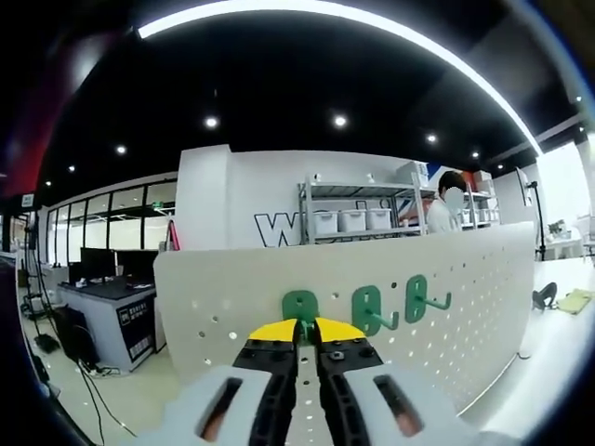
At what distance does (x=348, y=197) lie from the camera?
271.2 cm

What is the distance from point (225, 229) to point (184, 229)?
1.789ft

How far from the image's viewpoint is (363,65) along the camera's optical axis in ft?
5.23

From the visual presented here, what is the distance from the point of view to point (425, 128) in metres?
2.58

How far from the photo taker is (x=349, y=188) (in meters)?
2.32

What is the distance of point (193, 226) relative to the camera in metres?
2.14

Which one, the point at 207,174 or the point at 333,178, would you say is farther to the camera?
the point at 333,178

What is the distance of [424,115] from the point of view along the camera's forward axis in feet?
7.49

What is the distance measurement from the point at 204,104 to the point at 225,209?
1487 mm

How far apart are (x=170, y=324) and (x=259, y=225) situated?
2.47 m

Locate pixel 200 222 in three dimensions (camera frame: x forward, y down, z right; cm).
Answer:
(216.2, -6.3, -123.8)

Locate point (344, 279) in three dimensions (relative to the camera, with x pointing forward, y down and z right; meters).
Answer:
(0.139, 0.038, 0.031)

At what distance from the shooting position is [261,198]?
260.7 cm

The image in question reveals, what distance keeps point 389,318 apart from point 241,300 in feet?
0.39

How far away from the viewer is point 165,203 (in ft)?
9.09

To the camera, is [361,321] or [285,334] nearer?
[285,334]

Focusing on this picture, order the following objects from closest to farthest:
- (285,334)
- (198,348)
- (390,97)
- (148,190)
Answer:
(285,334)
(198,348)
(390,97)
(148,190)
